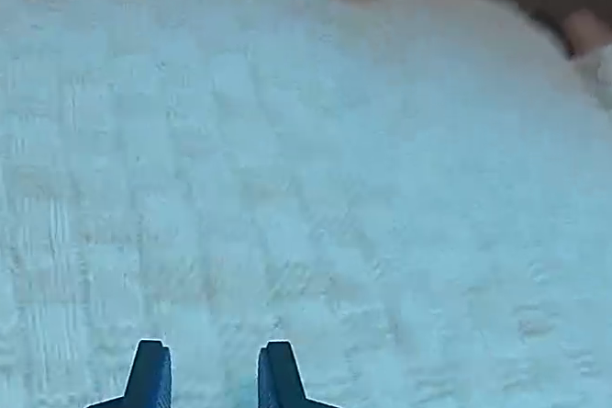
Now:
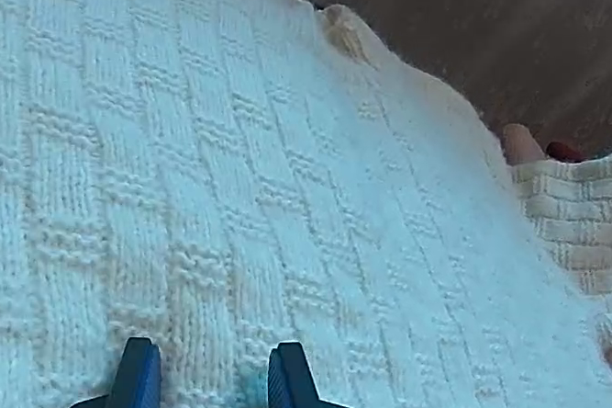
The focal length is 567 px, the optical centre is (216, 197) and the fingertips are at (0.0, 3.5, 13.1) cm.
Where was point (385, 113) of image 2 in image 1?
[403, 53]
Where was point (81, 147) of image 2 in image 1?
[59, 196]
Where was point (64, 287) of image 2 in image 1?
[48, 321]
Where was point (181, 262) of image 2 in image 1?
[155, 277]
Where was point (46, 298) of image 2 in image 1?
[32, 334]
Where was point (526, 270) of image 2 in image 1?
[592, 174]
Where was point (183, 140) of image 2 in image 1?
[160, 158]
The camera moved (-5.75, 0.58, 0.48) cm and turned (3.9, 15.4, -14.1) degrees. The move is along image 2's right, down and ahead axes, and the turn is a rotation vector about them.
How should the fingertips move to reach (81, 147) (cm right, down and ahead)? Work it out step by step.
Match in image 1: (59, 196)
Lens distortion: small
Without the rotation = (59, 196) rotated by (-3.9, -15.4, 14.1) degrees = (-121, 173)
Parallax in x = -121 - 81 = -202 px
Pixels from centre = -121 - 216 = -337 px
Depth = (focal length * move right - pixels from centre * move ahead) / parallax = (567 * (-5.75) - (-337) * 0.48) / (-202) = (-3260.25 - (-161.76)) / (-202) = -3098.49 / (-202) = 15.3 cm
Right of the camera = (x - centre x) * depth / focal length = (81 - 216) * 15.3 / 567 = -3.6 cm
Down from the camera = (y - centre y) * depth / focal length = (147 - 197) * 15.3 / 567 = -1.3 cm
Offset = (right, down, depth) - fingertips = (-3.6, -1.3, 15.3) - (0.0, 3.5, 13.1) = (-3.6, -4.8, 2.2) cm
If I closed now, would that point be between the fingertips? no
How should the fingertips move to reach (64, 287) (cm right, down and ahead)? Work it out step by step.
Match in image 1: (48, 321)
Lens distortion: small
Without the rotation = (48, 321) rotated by (-3.9, -15.4, 14.1) degrees = (-176, 309)
Parallax in x = -176 - 64 = -240 px
Pixels from centre = -176 - 216 = -392 px
Depth = (focal length * move right - pixels from centre * move ahead) / parallax = (567 * (-5.75) - (-392) * 0.48) / (-240) = (-3260.25 - (-188.16)) / (-240) = -3072.09 / (-240) = 12.8 cm
Right of the camera: about -3.6 cm
Down from the camera: about 2.1 cm
Offset = (right, down, depth) - fingertips = (-3.6, 2.1, 12.8) - (0.0, 3.5, 13.1) = (-3.6, -1.4, -0.3) cm
If I closed now, would that point be between the fingertips? maybe
